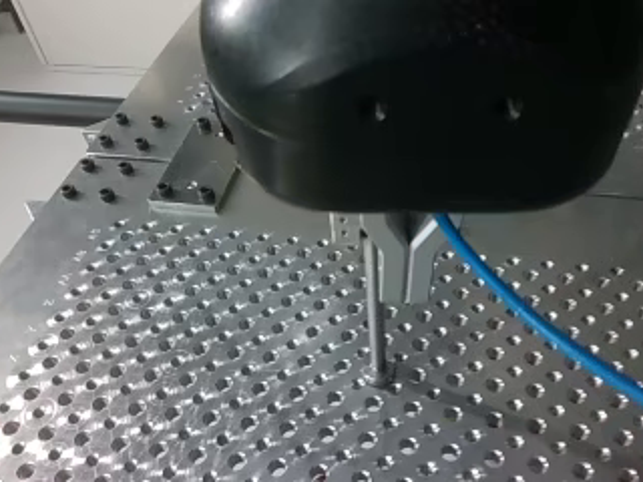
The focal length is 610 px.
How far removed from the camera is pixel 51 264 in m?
0.40

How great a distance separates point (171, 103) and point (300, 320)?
0.26 m

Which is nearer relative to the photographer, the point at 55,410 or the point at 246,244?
the point at 55,410

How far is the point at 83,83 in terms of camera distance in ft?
6.29

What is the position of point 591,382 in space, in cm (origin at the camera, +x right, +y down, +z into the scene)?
(13.8, 7.3, 30.4)

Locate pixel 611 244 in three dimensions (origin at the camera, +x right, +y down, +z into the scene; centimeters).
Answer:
(18.0, 0.2, 37.1)

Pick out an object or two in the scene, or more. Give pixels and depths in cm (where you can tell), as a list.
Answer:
- blue cable (567,348)
- thin post (374,326): 29.0 cm

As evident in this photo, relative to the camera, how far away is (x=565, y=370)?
311 millimetres

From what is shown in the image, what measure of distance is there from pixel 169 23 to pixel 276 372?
1.62m

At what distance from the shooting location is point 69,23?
1.82 meters

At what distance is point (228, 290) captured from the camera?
1.225 ft

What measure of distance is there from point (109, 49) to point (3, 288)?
1644 mm

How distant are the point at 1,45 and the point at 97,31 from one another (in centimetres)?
52.9

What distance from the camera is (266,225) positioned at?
0.41m

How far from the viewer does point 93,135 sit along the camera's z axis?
20.97 inches

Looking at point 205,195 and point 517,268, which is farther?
point 205,195

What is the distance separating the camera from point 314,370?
0.33m

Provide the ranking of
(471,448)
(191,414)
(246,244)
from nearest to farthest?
(471,448)
(191,414)
(246,244)
